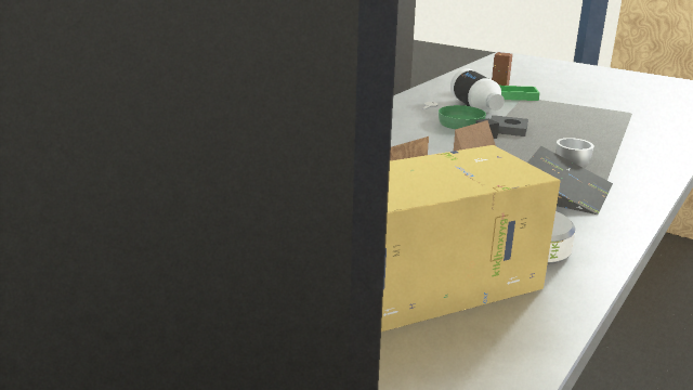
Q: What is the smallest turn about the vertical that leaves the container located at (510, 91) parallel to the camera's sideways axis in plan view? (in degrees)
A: ~2°
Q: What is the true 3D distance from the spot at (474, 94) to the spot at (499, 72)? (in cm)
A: ~17.5 centimeters
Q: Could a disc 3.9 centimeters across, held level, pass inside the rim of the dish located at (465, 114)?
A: yes
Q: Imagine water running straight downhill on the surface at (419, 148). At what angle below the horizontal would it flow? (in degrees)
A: ~90°
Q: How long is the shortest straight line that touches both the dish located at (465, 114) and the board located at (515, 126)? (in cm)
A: ~0.9 centimeters
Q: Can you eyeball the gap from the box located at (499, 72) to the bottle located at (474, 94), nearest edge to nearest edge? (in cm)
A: ~7.0 centimeters
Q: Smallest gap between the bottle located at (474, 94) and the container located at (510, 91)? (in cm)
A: ~2.9 centimeters
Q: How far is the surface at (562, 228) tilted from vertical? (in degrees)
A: ~88°
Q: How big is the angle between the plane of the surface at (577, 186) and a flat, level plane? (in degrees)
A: ~19°
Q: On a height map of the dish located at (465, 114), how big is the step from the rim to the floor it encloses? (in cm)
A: ~1.7 centimeters
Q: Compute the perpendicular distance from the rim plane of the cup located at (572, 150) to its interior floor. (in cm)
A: ~2.9 centimeters
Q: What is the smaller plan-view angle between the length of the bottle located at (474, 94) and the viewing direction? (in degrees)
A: ~18°
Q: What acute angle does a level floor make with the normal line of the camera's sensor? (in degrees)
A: ~24°
